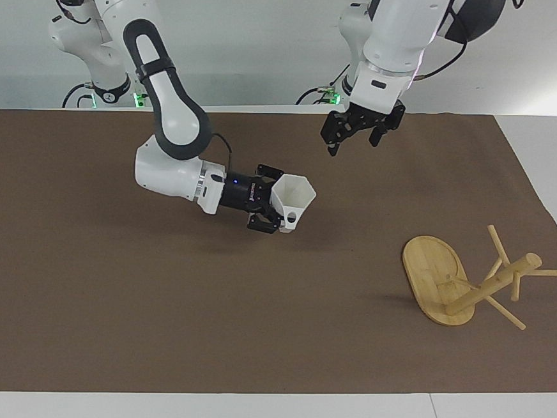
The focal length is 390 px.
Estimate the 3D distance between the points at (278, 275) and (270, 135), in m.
0.450
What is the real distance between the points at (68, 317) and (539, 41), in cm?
223.8
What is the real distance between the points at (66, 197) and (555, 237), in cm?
127.2
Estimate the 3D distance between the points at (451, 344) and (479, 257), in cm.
24.6
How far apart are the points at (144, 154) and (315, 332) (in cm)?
52.4
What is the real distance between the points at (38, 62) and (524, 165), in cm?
192.1
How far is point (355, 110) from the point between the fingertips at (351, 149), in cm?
12.0
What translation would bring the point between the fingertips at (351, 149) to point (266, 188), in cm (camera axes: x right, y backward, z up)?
-16.4, -4.3, -7.7
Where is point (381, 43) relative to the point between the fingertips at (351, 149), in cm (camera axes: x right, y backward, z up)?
-2.4, 21.3, 12.9
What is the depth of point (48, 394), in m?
0.772
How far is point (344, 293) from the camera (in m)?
0.904
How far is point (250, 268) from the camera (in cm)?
94.0
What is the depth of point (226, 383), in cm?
78.9
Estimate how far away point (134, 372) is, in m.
0.798
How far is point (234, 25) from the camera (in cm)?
168.3
